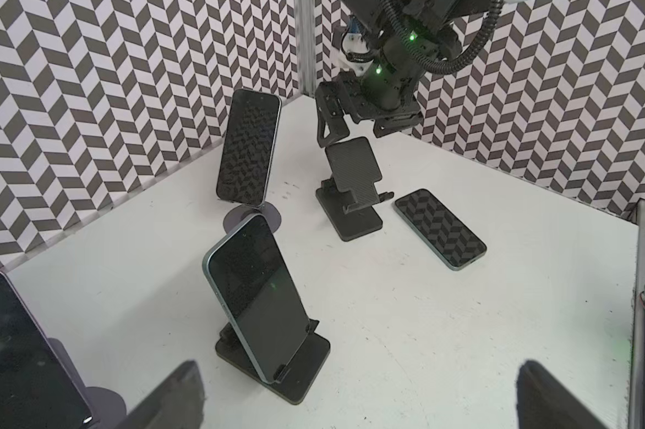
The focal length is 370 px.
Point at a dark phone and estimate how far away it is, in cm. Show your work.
Pixel: (255, 106)
Endpoints: (224, 143), (273, 152)
Apparent size = √((273 - 224)² + (152 - 143)²) = 50 px
True size ≈ 7.0 cm
Depth = focal length · true size / apparent size = 370 · 7.0 / 50 = 51.8 cm
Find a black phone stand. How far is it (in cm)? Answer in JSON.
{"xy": [296, 377], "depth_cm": 39.1}
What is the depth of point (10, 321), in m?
0.29
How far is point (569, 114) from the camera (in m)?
0.65
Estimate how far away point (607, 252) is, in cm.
54.9
